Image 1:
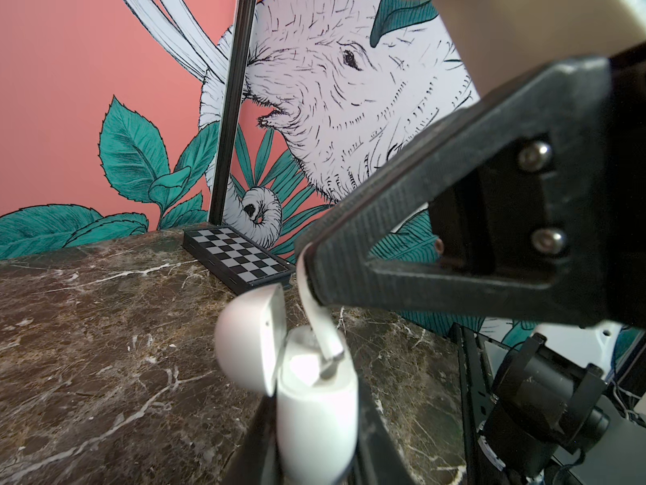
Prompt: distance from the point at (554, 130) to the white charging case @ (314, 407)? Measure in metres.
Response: 0.086 m

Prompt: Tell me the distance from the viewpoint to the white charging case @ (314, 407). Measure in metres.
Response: 0.063 m

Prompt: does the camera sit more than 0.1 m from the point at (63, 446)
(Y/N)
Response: Y

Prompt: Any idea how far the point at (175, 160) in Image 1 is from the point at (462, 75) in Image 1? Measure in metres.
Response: 0.681 m

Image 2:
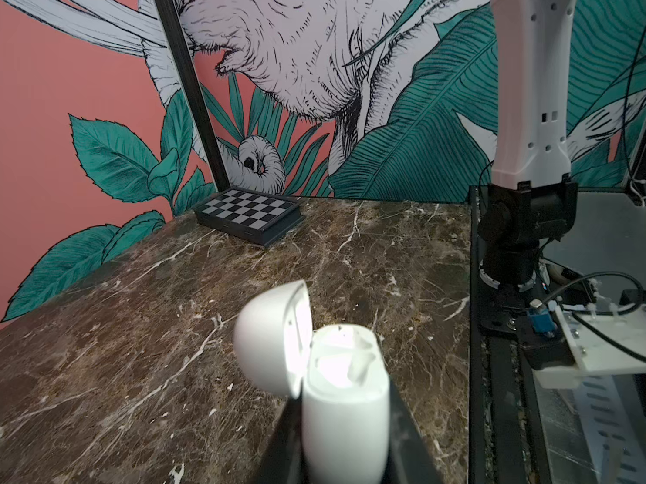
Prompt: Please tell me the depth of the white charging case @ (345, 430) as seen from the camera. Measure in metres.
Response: 0.063 m

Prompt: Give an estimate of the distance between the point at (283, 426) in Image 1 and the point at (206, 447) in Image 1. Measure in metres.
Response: 0.274 m

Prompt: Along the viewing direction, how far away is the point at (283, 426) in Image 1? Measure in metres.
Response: 0.065 m

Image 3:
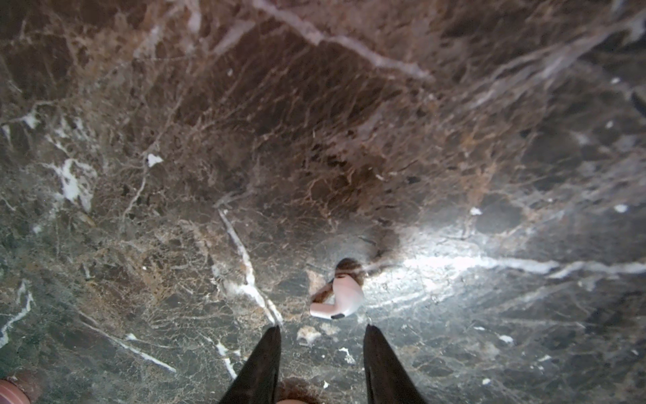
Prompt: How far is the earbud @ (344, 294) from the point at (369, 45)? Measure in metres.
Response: 0.096 m

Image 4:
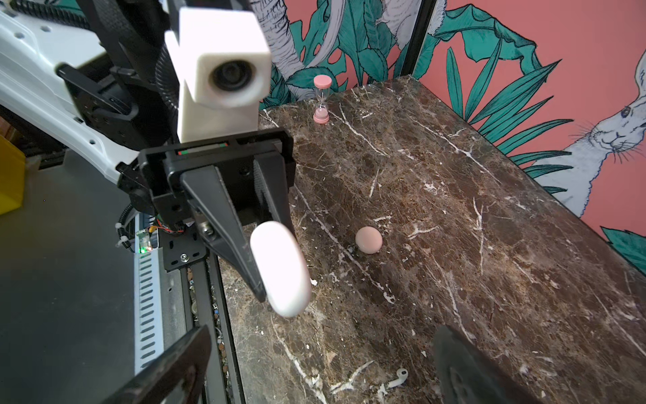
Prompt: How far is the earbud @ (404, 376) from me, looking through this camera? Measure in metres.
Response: 0.315 m

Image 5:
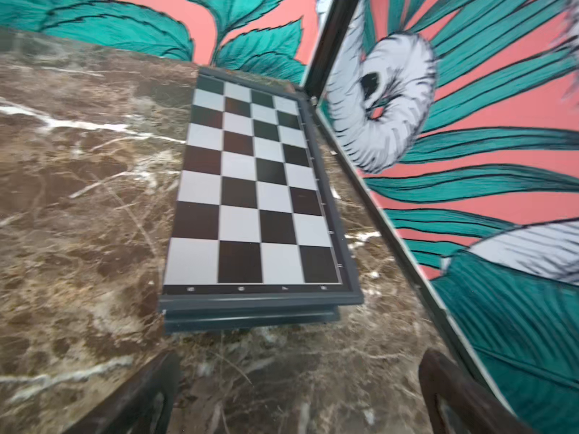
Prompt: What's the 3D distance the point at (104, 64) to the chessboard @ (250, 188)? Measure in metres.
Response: 0.243 m

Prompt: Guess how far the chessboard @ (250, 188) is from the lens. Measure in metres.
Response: 0.192 m

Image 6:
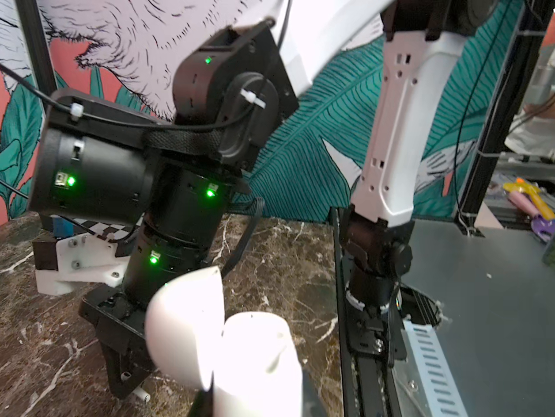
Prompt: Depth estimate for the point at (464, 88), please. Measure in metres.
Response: 0.625 m

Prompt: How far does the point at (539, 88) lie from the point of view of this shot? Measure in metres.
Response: 0.589 m

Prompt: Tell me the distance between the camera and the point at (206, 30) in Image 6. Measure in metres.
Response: 0.625 m

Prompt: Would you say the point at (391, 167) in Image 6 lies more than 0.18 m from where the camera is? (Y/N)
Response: Y

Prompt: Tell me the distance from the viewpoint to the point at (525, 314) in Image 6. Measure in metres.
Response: 0.476 m

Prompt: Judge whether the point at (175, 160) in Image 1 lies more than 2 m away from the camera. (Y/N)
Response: N

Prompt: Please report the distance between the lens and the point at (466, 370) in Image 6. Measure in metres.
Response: 0.384 m

